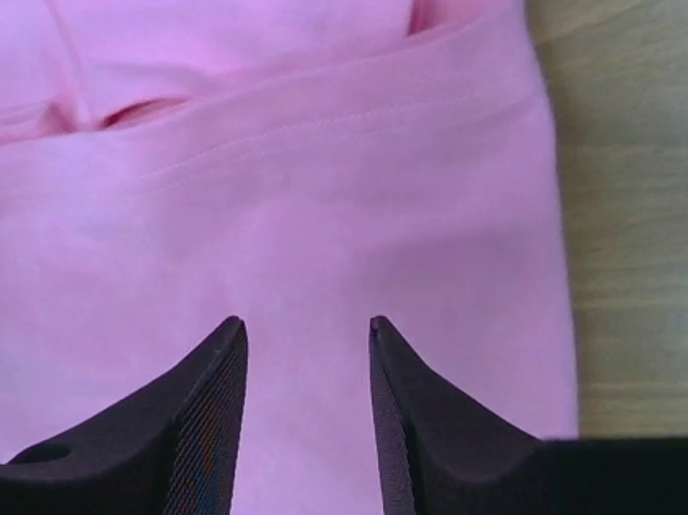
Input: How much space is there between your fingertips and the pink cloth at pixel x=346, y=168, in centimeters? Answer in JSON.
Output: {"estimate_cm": 5.4}
